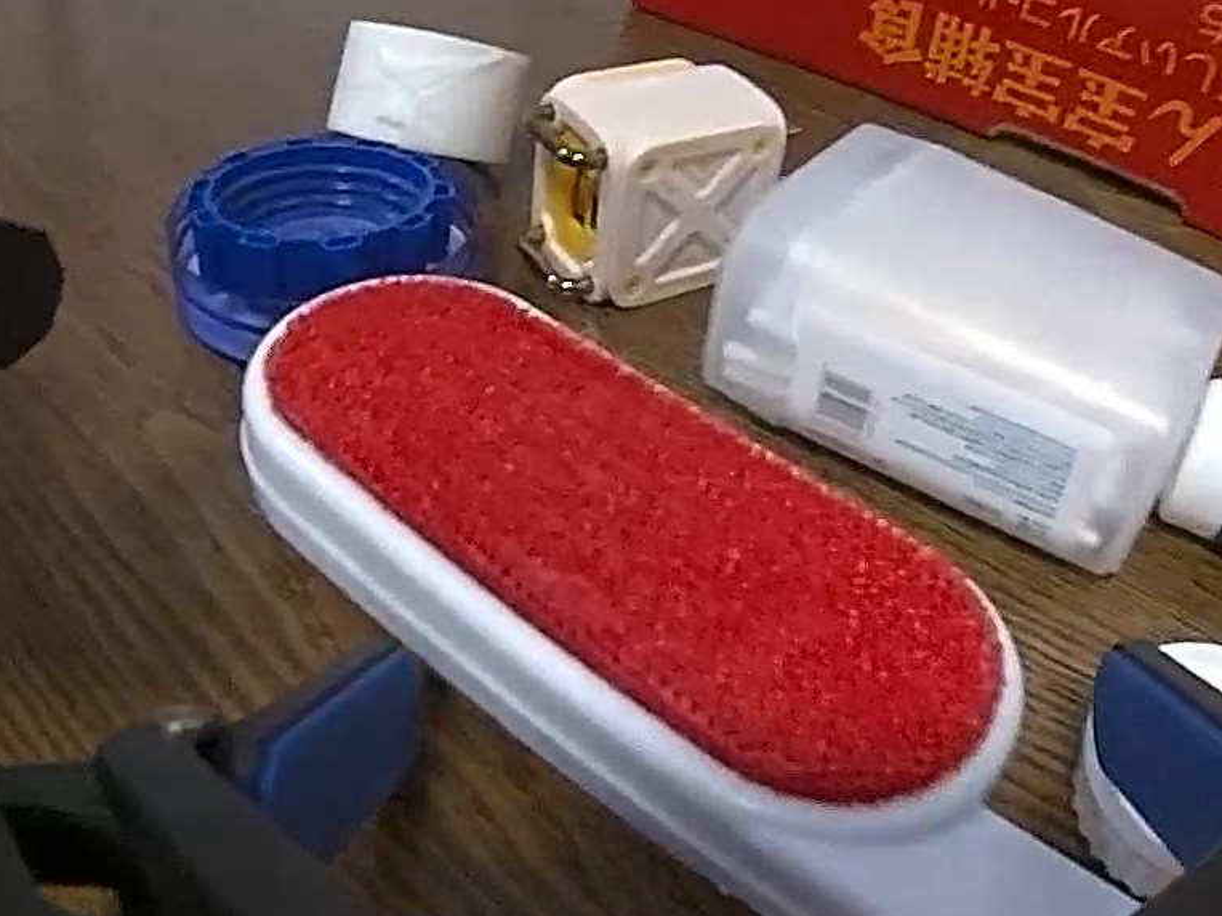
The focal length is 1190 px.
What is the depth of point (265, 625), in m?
0.17
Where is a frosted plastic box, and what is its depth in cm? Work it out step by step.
Location: (916, 311)
Edges: (742, 230), (1187, 437)
Size in pixels = √((1187 - 742)² + (437 - 230)²) = 491 px
Real size ≈ 8.2 cm
Depth = focal length × real size / size in pixels = 1190 × 8.2 / 491 = 19.9 cm
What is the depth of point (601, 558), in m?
0.15
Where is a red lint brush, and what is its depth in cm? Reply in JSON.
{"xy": [711, 636], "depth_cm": 14.5}
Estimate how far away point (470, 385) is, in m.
0.17
